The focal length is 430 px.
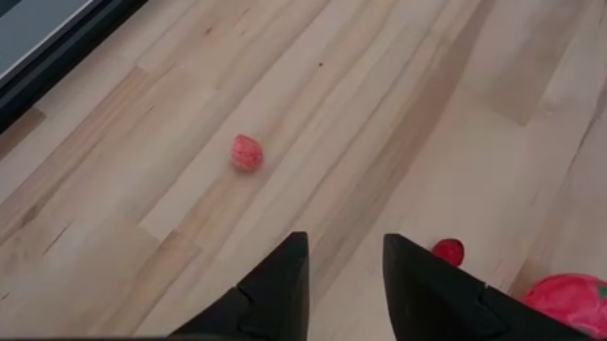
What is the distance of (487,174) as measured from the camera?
343mm

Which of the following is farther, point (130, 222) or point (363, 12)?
point (363, 12)

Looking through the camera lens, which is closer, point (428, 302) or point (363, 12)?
point (428, 302)

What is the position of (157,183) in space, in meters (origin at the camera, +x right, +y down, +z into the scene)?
(-0.110, 0.010, 0.321)

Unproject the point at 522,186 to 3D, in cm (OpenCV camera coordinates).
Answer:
(17.8, 1.3, 34.1)

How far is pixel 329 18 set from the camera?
39.4 cm

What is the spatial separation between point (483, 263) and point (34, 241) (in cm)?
32.7

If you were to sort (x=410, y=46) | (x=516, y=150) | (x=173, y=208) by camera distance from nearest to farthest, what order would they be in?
(x=173, y=208)
(x=516, y=150)
(x=410, y=46)

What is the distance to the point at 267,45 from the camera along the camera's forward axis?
37.8 centimetres

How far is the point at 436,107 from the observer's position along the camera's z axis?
0.36m

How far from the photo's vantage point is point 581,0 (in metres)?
0.42

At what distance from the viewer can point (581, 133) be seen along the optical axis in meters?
0.36

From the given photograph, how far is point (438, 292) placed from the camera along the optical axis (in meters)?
0.07

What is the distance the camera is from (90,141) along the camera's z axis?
33.1cm

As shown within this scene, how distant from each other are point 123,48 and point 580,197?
0.40m

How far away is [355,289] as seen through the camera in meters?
0.30

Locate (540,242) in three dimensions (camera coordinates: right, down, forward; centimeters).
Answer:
(18.5, 5.6, 32.4)

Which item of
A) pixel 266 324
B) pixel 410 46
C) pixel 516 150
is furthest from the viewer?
pixel 410 46

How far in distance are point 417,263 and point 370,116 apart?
0.922ft

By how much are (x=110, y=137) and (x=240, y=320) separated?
0.31 m

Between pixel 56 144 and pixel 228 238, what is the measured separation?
154mm

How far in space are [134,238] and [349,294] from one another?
0.16 m

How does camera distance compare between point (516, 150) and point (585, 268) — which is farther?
point (516, 150)
